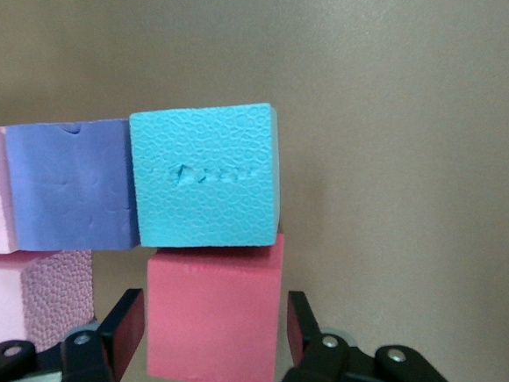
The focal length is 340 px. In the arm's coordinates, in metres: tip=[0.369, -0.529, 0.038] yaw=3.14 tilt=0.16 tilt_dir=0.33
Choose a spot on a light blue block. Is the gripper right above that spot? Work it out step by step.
Light blue block: at (205, 163)
Going straight down, the gripper lands at: (215, 315)
Gap right in the image ≈ 0.001 m
Gap up in the image ≈ 0.074 m
Image right, in the arm's axes = (cos(yaw), sin(yaw)) = (cos(3.14), sin(3.14)) = (-1.000, 0.002)
Image up, in the arm's axes = (-sin(yaw), cos(yaw)) = (-0.002, -1.000)
Move = gap right × image right + gap up × image up = 0.001 × (-1.000, 0.002) + 0.074 × (-0.002, -1.000) = (-0.001, -0.074) m
Target = tip + move = (0.369, -0.529) + (-0.001, -0.074) = (0.368, -0.603) m
Length of the move = √((-0.001)² + (-0.074)²) = 0.074 m
Lined up (within 0.02 m)? 0.074 ≥ 0.02, so no
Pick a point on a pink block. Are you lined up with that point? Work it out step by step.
Pink block: at (213, 297)
Going straight down, the gripper lands at: (215, 315)
Gap right in the image ≈ 0.004 m
Gap up in the image ≈ 0.019 m
Image right, in the arm's axes = (cos(yaw), sin(yaw)) = (cos(3.14), sin(3.14)) = (-1.000, 0.002)
Image up, in the arm's axes = (-sin(yaw), cos(yaw)) = (-0.002, -1.000)
Move = gap right × image right + gap up × image up = 0.004 × (-1.000, 0.002) + 0.019 × (-0.002, -1.000) = (-0.004, -0.019) m
Target = tip + move = (0.369, -0.529) + (-0.004, -0.019) = (0.365, -0.548) m
Length of the move = √((-0.004)² + (-0.019)²) = 0.019 m
Lined up (within 0.02 m)? 0.019 < 0.02, so yes
